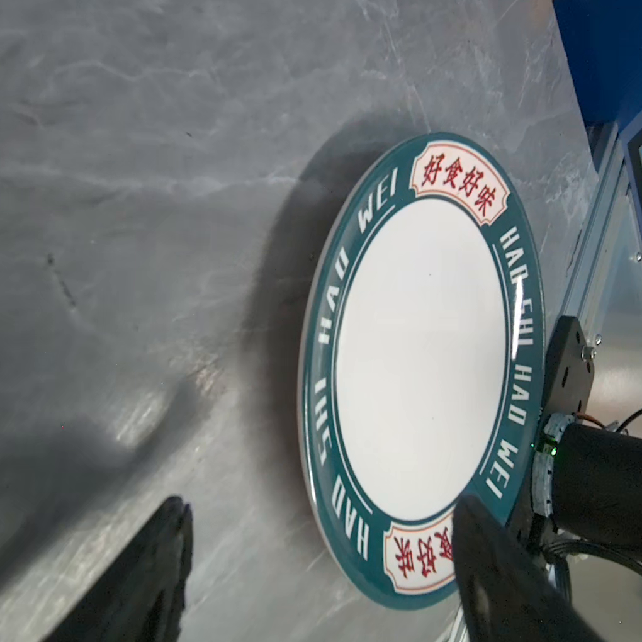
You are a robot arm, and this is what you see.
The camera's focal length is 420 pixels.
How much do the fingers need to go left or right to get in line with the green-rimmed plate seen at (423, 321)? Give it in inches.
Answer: right: 1.9in
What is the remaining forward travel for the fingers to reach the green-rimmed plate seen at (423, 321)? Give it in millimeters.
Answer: 100mm
